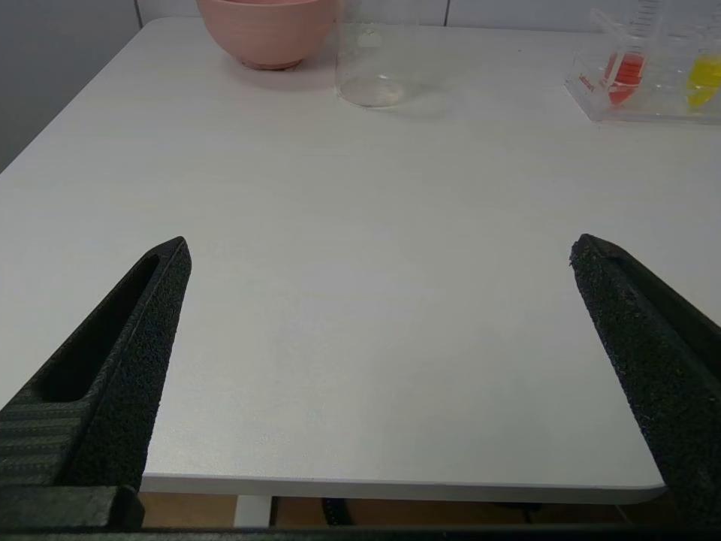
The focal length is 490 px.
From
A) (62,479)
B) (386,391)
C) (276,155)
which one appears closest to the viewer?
(62,479)

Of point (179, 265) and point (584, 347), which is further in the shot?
point (584, 347)

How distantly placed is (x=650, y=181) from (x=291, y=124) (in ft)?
0.973

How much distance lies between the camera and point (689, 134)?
17.28 inches

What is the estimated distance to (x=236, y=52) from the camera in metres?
0.483

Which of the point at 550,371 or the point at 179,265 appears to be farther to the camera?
the point at 550,371

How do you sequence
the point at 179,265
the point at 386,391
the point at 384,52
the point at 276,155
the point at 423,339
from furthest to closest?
the point at 384,52, the point at 276,155, the point at 423,339, the point at 386,391, the point at 179,265

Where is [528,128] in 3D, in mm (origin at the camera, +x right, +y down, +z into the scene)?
(149, -127, 434)

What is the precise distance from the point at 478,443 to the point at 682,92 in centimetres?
41.1

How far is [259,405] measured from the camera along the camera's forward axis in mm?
232

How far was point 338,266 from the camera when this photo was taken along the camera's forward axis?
30.2cm

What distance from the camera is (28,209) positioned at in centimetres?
32.9

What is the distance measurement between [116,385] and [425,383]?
0.610 feet

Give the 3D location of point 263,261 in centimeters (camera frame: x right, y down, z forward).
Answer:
(-6.0, -0.5, 30.1)

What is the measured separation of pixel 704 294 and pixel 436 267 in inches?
6.42

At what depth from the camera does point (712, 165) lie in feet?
1.326

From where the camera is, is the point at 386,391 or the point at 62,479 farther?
the point at 386,391

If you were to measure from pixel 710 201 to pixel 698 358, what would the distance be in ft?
1.166

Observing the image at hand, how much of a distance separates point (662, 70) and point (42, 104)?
806mm

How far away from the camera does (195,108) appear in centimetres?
43.6

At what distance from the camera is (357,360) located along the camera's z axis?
0.253 metres

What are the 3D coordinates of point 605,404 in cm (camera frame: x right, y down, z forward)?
(12.1, 6.6, 24.2)

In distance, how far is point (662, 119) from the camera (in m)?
0.455
